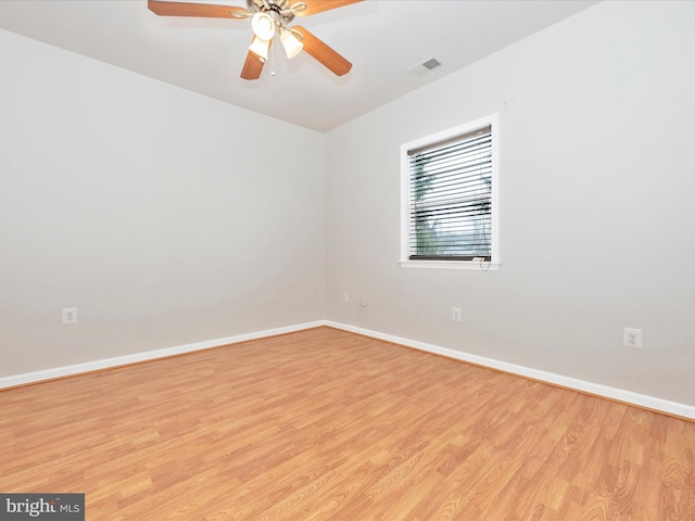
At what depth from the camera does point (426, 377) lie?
2525 millimetres

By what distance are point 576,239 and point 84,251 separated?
12.7ft

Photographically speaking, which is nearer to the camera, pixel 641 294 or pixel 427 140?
pixel 641 294

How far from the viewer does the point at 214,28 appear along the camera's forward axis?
2363 millimetres

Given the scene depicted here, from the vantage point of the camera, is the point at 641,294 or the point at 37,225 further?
the point at 37,225

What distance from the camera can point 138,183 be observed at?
295 cm

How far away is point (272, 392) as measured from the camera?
7.38 feet

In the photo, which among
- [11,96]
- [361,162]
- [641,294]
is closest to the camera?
[641,294]

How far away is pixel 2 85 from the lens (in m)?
2.37

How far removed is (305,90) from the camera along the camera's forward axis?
3223 mm

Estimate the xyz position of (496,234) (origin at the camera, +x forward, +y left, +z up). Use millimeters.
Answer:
(2650, -1253, 214)

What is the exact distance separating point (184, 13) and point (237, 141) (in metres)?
1.99

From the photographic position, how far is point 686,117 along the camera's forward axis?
73.3 inches

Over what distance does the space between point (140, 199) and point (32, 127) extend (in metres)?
0.86

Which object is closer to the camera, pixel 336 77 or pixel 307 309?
pixel 336 77

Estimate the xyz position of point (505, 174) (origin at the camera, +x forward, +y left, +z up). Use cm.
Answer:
(261, -130, 71)

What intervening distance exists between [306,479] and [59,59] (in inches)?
141

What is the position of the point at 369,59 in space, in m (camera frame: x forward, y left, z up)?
(2.73, -0.19, 1.74)

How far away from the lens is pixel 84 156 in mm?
2676

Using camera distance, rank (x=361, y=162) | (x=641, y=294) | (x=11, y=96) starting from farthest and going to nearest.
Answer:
(x=361, y=162)
(x=11, y=96)
(x=641, y=294)

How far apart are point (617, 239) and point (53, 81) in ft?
14.3

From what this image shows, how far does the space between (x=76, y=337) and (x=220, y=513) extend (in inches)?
92.0

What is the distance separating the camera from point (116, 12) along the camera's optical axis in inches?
86.7
